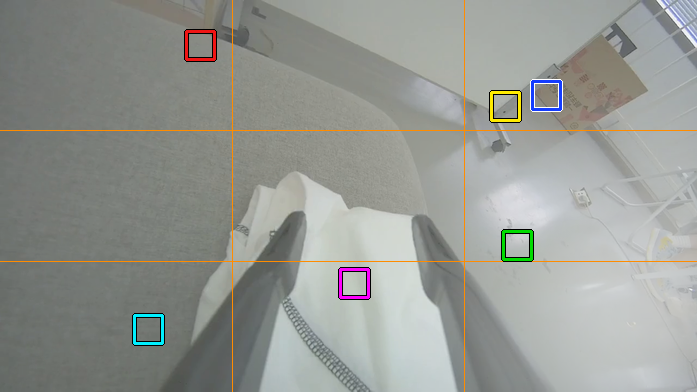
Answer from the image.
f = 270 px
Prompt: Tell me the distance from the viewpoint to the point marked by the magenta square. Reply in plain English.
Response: Somewhere near 17.1 cm.

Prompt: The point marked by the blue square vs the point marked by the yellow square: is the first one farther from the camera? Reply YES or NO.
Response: YES

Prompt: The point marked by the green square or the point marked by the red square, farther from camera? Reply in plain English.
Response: The point marked by the green square is the farther one.

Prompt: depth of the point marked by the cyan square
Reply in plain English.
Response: It's 12.9 cm away.

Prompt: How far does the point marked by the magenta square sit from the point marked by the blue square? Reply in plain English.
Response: Close to 241.4 cm.

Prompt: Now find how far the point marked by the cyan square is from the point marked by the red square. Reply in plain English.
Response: It comes to 23.2 cm.

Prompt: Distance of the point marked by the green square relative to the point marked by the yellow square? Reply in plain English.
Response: About 60.1 cm.

